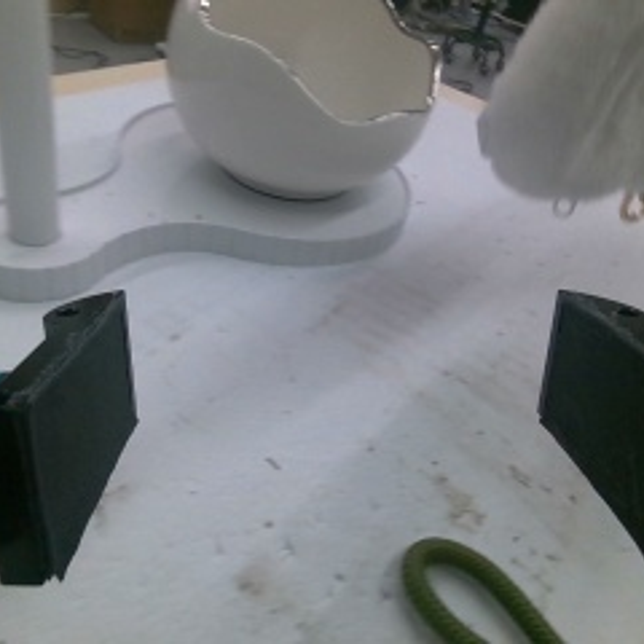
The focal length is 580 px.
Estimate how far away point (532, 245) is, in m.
0.350
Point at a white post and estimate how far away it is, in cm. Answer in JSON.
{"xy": [36, 213], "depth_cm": 22.6}
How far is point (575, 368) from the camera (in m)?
0.098
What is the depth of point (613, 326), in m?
0.090
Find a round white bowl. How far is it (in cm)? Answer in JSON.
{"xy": [317, 111], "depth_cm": 24.4}
